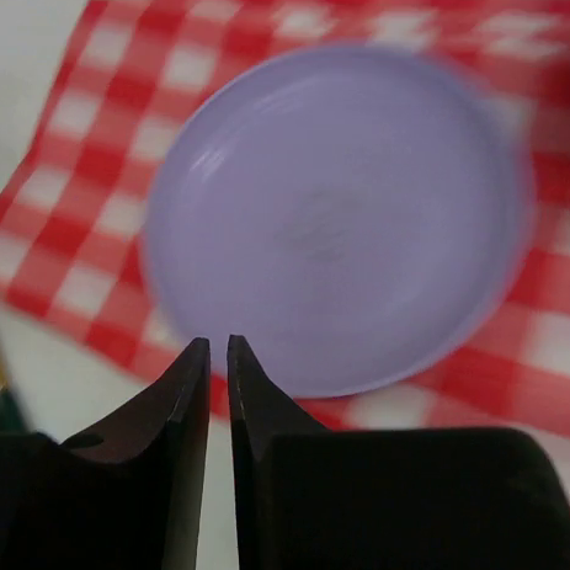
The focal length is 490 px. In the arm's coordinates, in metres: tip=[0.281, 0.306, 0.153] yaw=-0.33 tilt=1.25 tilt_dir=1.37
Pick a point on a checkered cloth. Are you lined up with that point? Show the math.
Checkered cloth: at (542, 371)
Going straight down, the gripper lands at: (306, 393)
Offset right in the picture ~ 0.107 m
Offset up in the picture ~ 0.003 m
Picture right, in the arm's axes = (cos(yaw), sin(yaw)) = (cos(-0.33), sin(-0.33)) = (0.946, -0.324)
Picture up, in the arm's axes = (-sin(yaw), cos(yaw)) = (0.324, 0.946)
Move = offset right * picture right + offset up * picture up = 0.107 * (0.946, -0.324) + 0.003 * (0.324, 0.946) = (0.102, -0.032) m
Target = tip + move = (0.281, 0.306) + (0.102, -0.032) = (0.383, 0.274) m
Distance to move = sqrt(0.102**2 + (-0.032)**2) = 0.107 m
Lined up (within 0.02 m)? 0.107 >= 0.02, so no
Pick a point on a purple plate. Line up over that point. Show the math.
Purple plate: at (339, 217)
Going straight down, the gripper lands at: (306, 393)
Offset right in the picture ~ 0.025 m
Offset up in the picture ~ 0.093 m
Picture right, in the arm's axes = (cos(yaw), sin(yaw)) = (cos(-0.33), sin(-0.33)) = (0.946, -0.324)
Picture up, in the arm's axes = (-sin(yaw), cos(yaw)) = (0.324, 0.946)
Move = offset right * picture right + offset up * picture up = 0.025 * (0.946, -0.324) + 0.093 * (0.324, 0.946) = (0.054, 0.080) m
Target = tip + move = (0.281, 0.306) + (0.054, 0.080) = (0.335, 0.386) m
Distance to move = sqrt(0.054**2 + 0.080**2) = 0.097 m
Lined up before the move (within 0.02 m)? 0.097 >= 0.02, so no
